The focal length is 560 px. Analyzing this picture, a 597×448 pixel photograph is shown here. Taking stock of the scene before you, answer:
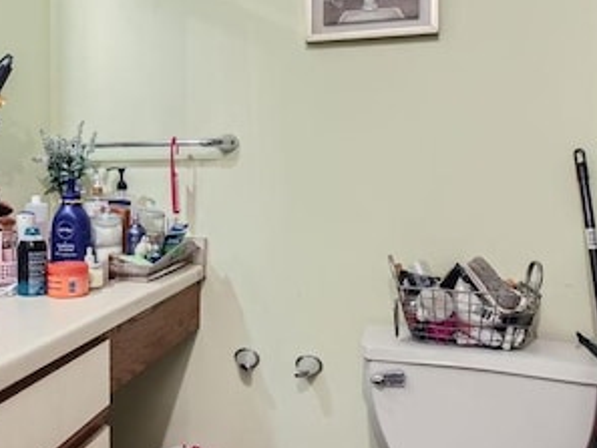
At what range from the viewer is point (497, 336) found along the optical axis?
139cm

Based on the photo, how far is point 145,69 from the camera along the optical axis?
1.65 m

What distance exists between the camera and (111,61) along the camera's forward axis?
5.47ft

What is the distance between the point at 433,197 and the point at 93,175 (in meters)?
0.98

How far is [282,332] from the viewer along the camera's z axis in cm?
166

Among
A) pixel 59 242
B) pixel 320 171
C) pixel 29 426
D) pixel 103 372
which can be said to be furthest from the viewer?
pixel 320 171

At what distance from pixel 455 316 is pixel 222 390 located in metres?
0.72

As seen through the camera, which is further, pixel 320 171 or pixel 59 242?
pixel 320 171

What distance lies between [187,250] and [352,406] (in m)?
0.63

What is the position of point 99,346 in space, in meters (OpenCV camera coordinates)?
(-0.39, 0.24, 1.07)

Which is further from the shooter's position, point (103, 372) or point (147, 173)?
point (147, 173)

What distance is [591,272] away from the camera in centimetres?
150

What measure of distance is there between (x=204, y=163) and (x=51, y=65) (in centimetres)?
62

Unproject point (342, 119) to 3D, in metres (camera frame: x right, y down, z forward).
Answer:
(0.11, -0.29, 1.58)

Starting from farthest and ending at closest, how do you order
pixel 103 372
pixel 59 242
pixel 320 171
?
1. pixel 320 171
2. pixel 59 242
3. pixel 103 372

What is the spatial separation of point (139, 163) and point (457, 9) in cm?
98

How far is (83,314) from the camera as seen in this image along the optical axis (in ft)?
3.45

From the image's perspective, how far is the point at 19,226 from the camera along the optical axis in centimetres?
122

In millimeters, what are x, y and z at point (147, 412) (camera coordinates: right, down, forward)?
(-484, 590, 1762)

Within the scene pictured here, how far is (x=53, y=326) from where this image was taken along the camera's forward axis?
0.96m

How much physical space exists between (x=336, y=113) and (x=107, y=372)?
2.99 ft

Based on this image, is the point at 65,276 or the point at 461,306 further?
the point at 461,306

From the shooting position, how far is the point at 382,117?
1567 millimetres
